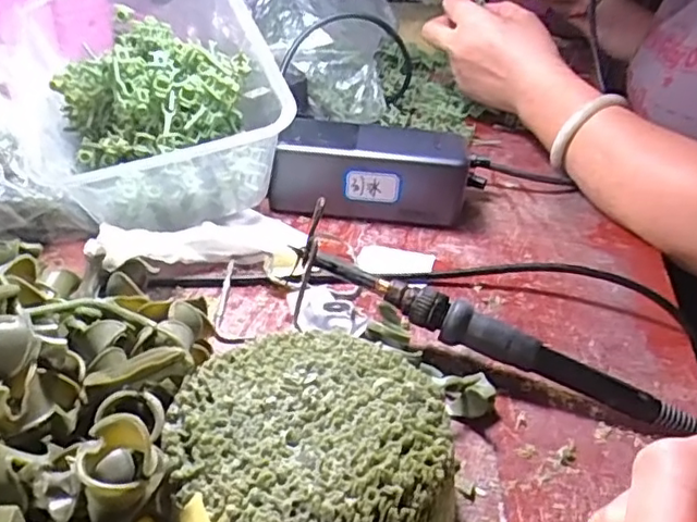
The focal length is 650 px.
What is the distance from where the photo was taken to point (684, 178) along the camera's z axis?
41.8 centimetres

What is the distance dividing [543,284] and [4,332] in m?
0.29

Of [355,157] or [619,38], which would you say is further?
[619,38]

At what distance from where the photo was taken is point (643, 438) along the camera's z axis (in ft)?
0.95

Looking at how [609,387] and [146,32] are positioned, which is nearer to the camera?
[609,387]

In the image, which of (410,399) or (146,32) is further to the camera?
(146,32)

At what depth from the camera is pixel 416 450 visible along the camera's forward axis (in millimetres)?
220

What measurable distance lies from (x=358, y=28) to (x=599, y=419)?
1.242 feet

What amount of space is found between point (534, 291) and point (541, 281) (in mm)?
11

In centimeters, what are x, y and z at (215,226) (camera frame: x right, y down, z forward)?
(-8.2, -2.1, 39.6)

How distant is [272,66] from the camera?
387mm

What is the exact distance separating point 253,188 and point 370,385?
19.3 centimetres

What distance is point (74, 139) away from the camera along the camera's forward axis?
1.322ft

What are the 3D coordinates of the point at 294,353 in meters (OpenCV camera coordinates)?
(-0.021, 0.037, 0.254)

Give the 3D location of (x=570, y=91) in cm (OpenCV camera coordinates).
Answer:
(16.7, -12.7, 48.9)

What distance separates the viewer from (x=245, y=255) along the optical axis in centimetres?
38.4

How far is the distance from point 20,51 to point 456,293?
0.33 metres

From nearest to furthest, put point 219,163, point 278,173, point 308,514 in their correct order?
point 308,514 → point 219,163 → point 278,173

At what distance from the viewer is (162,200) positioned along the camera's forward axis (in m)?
0.38

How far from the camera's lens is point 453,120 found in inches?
22.82

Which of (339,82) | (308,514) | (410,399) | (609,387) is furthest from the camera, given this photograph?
(339,82)

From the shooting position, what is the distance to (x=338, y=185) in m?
0.43

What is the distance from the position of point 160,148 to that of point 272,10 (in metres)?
0.23
